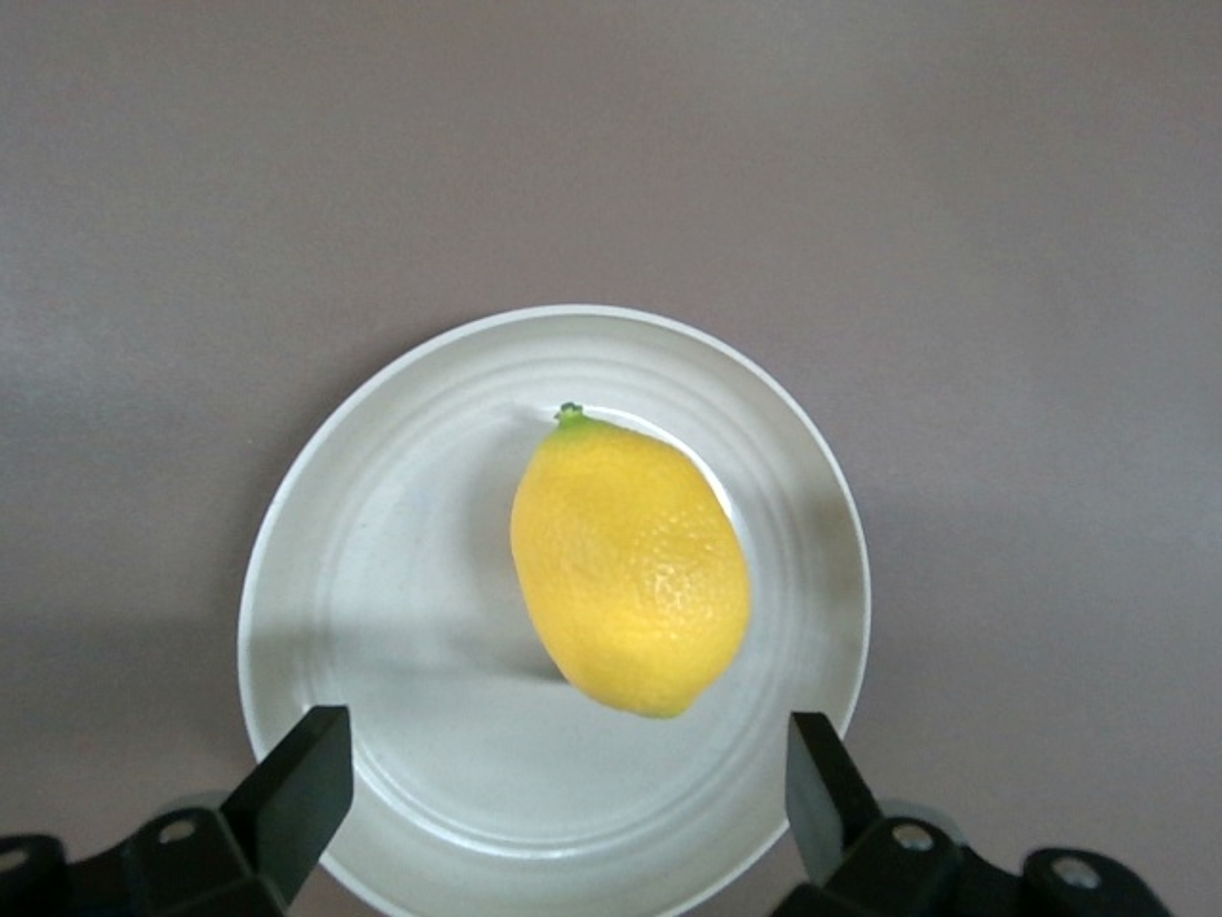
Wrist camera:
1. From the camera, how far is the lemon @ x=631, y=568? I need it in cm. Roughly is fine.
It's about 18 cm away.
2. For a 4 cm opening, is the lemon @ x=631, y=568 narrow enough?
No.
